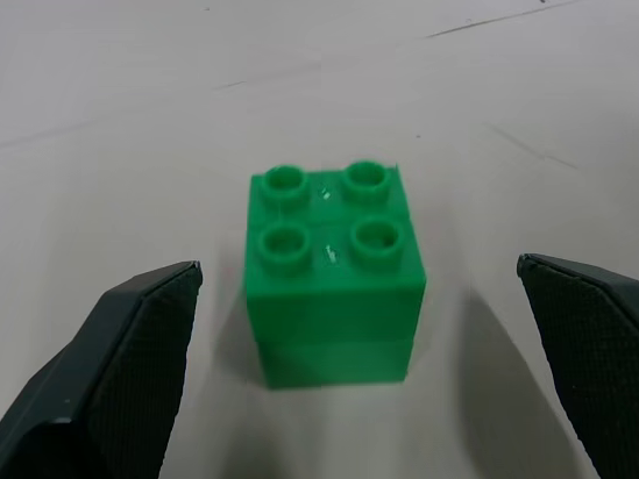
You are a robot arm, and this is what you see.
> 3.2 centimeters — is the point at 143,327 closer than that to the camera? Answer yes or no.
no
